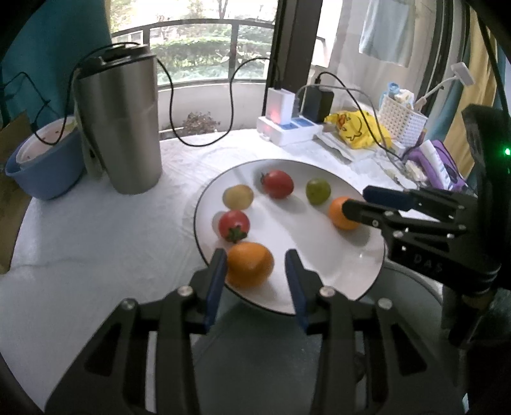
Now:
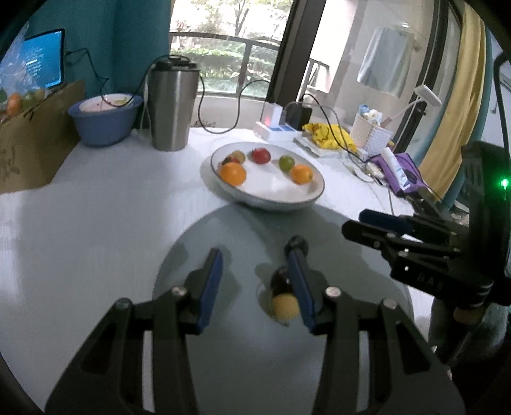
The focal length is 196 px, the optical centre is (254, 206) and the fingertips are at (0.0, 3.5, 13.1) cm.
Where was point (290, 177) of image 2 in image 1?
[328, 217]
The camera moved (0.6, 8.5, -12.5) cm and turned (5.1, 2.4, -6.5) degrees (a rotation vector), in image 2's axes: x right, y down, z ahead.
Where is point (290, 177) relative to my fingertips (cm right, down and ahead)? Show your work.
Same point in image 1: (328, 217)
Lens distortion: small
Corrected for the turn = (328, 217) rotated by (-5.1, -2.4, 6.5) degrees = (317, 242)
Disparity in y = 242 - 177 = 65 px
Pixels from centre = 242 - 206 = 36 px
Depth = (focal length * move down - pixels from centre * move ahead) / disparity = (196 * 8.5 - 36 * (-12.5)) / 65 = (1666 - (-450)) / 65 = 2116 / 65 = 32.6 cm
Right of the camera: about 6.2 cm
Down from the camera: about -4.9 cm
Offset = (right, down, depth) - fingertips = (6.2, -4.9, 32.6) - (0.0, 3.5, 13.1) = (6.2, -8.4, 19.5) cm
Would the fingertips close on that exact spot? no
